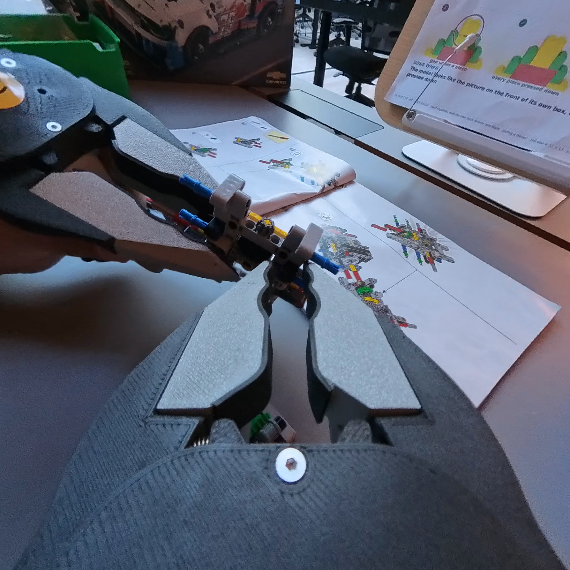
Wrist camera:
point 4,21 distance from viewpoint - 16.3 inches
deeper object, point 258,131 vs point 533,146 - point 258,131
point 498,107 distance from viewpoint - 11.4 inches
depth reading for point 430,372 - 2.9 inches
